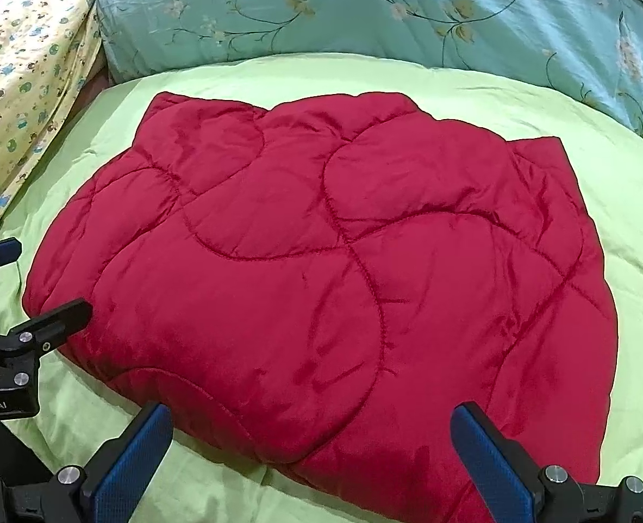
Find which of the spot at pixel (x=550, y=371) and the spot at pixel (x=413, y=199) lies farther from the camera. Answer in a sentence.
Of the spot at pixel (x=550, y=371) and the spot at pixel (x=413, y=199), the camera is farther from the spot at pixel (x=413, y=199).
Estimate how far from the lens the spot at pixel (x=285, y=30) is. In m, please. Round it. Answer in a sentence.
The spot at pixel (x=285, y=30) is at a depth of 0.49 m.
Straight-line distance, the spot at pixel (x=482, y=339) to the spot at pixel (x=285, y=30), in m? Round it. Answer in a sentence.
The segment joining the spot at pixel (x=482, y=339) and the spot at pixel (x=285, y=30) has a length of 0.58 m.
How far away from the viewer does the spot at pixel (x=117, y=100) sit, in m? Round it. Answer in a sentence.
Seen from the camera, the spot at pixel (x=117, y=100) lies at a depth of 0.60 m.
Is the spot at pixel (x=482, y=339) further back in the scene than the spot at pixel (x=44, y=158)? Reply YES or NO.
NO
